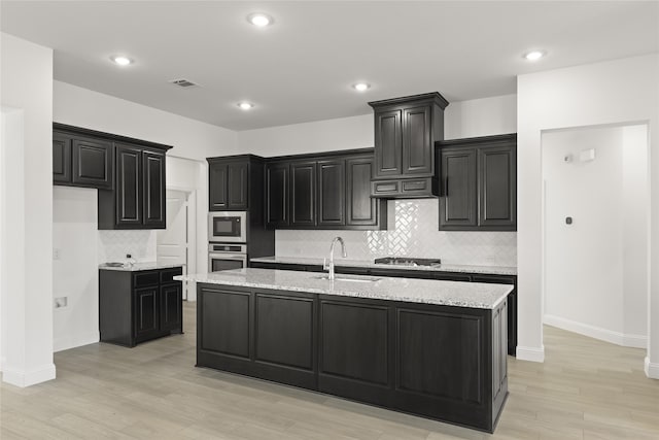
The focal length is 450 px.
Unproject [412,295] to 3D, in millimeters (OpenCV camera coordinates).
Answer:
(594, 538, 3230)

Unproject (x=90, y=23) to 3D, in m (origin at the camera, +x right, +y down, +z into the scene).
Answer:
(-1.91, -1.57, 3.61)

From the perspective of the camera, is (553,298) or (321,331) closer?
(321,331)

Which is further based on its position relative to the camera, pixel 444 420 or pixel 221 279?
pixel 221 279

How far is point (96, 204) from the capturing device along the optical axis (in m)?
5.49

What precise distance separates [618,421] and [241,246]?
16.3 feet

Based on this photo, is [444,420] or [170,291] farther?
[170,291]

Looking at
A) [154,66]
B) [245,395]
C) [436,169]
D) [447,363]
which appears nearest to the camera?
[447,363]

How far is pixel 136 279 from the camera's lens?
205 inches

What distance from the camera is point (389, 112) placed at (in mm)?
5691

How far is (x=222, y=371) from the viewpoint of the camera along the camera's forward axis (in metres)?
4.23

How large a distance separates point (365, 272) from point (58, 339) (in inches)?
143

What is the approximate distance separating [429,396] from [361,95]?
3666mm

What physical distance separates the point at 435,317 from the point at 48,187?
11.8 ft

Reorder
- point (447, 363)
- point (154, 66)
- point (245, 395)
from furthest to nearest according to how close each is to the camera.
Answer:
1. point (154, 66)
2. point (245, 395)
3. point (447, 363)

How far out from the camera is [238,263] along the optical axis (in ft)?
22.1

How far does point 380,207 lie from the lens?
6113 millimetres

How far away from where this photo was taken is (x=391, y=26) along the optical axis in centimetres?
366

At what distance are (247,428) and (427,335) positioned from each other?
1407 millimetres

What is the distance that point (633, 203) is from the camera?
17.3 ft

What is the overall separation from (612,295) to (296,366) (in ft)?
13.4

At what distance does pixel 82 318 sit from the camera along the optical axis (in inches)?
210

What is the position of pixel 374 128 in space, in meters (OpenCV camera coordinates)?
(0.61, -1.24, 6.10)
